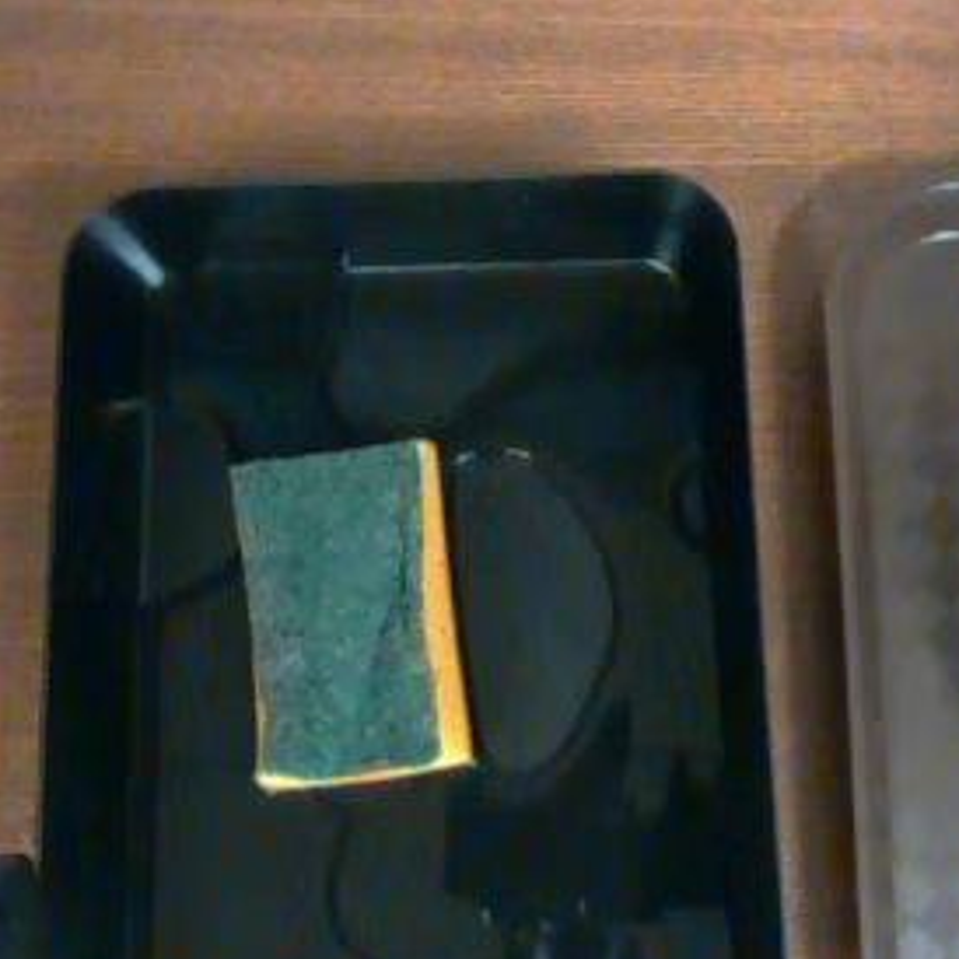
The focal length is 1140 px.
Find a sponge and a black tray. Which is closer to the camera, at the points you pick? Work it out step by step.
Sponge: at (358, 614), depth ≈ 30.6 cm
Black tray: at (159, 267), depth ≈ 34.5 cm
Compare the depths: 30.6 < 34.5
Answer: sponge
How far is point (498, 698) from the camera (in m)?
0.333
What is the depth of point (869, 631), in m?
0.338
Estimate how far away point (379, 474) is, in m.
0.313
